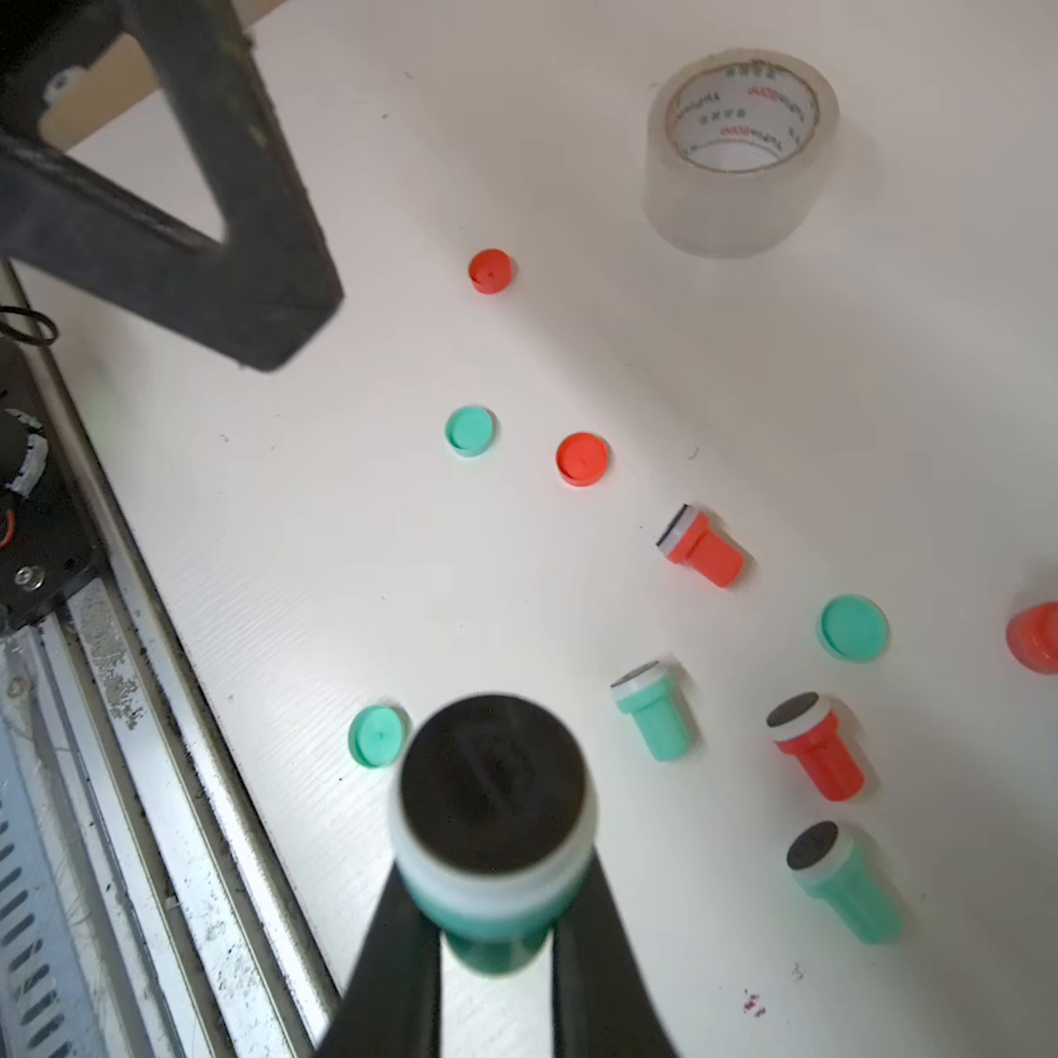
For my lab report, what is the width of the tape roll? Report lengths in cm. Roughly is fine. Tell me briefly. That'd be about 10 centimeters.
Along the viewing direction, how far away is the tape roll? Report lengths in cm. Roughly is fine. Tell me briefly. I'd say 35 centimeters.
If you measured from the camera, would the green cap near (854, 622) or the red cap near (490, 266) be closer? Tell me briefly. the green cap
